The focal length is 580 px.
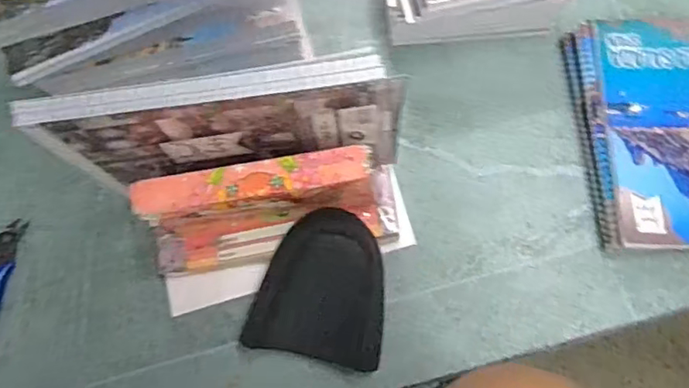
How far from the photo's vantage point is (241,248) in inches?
18.26

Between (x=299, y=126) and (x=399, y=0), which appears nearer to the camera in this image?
(x=299, y=126)

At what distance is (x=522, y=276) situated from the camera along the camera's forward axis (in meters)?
0.456

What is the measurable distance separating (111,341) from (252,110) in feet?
0.820

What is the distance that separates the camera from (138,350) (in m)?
0.475

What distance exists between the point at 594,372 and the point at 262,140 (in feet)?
3.704

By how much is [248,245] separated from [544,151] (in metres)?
0.255

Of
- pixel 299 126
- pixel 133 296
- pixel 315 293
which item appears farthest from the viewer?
pixel 133 296

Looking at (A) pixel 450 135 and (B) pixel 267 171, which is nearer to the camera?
(B) pixel 267 171

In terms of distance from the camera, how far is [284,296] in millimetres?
443

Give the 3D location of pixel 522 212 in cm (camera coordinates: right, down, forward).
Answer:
(14.7, 1.5, 46.9)

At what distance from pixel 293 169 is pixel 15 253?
11.03 inches

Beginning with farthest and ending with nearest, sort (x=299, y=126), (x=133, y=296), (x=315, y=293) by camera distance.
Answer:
(x=133, y=296)
(x=315, y=293)
(x=299, y=126)

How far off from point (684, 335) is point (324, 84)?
1.381m

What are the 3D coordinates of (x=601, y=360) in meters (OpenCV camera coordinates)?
(0.561, 0.361, 1.250)

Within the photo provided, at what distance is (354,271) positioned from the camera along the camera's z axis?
43.8cm

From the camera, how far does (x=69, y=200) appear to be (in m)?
0.516

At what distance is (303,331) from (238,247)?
8.3cm

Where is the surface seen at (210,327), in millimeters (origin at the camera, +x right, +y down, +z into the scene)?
(-102, 103, 472)

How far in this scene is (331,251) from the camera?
0.440m

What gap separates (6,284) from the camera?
1.638 ft

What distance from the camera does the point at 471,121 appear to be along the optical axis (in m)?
0.498

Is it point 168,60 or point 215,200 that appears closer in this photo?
point 215,200
